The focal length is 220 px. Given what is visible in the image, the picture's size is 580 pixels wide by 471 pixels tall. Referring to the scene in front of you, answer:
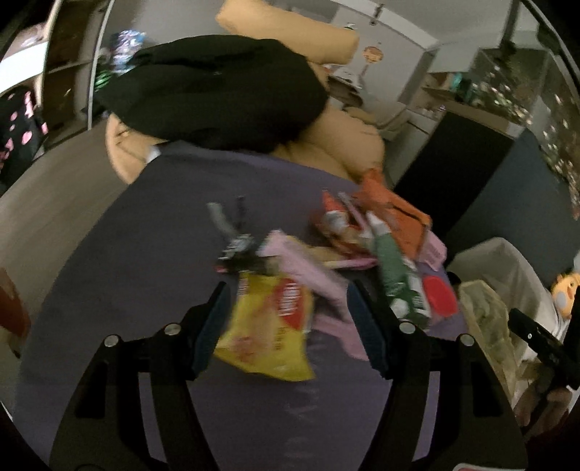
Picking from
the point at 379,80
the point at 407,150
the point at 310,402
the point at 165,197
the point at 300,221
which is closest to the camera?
the point at 310,402

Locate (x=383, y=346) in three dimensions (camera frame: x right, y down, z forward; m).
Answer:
(0.035, 0.042, 0.068)

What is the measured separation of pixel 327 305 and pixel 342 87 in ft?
8.817

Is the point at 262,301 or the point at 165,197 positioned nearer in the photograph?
the point at 262,301

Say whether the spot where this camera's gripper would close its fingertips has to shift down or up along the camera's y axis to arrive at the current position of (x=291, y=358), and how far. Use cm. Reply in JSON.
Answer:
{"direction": "down", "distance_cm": 5.8}

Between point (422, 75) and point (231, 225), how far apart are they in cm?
419.9

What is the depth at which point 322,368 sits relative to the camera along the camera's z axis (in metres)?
0.162

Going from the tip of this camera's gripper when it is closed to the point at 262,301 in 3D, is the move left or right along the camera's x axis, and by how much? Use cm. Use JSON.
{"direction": "left", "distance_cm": 2.1}

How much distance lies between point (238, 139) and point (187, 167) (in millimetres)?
117

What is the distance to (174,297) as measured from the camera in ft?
0.549

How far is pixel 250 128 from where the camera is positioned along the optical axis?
0.383 meters

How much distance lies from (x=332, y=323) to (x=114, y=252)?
226 millimetres

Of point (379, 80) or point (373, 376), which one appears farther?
point (379, 80)

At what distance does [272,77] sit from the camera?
50.9 centimetres

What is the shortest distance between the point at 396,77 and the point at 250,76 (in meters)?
4.117

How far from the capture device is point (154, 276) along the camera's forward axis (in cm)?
17.3

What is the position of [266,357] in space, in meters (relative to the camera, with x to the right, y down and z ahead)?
(-0.015, 0.091, 0.143)

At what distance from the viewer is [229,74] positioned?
47.7cm

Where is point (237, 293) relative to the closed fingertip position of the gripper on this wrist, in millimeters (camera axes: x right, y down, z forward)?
(-45, 21, 62)

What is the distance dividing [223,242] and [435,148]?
2.703 ft

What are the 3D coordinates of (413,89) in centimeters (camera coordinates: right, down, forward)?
(213.8, -240.8, 275.7)

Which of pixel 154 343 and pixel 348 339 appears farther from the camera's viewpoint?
pixel 348 339

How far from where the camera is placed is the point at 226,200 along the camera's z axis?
0.282 m

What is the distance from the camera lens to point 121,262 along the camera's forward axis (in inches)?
6.60

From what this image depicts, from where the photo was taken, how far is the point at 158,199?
243mm

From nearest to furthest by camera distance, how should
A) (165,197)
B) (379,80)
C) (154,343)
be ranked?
1. (154,343)
2. (165,197)
3. (379,80)

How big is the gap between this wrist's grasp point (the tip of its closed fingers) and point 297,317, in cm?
5.6
